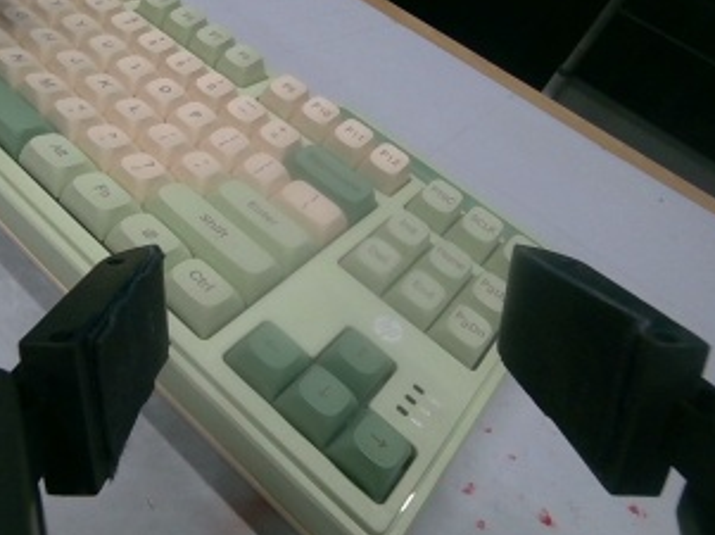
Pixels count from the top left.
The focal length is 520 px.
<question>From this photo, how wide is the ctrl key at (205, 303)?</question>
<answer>~23 mm.</answer>
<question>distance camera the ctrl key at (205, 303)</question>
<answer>~150 mm.</answer>
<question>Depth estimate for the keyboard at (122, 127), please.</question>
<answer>~196 mm.</answer>
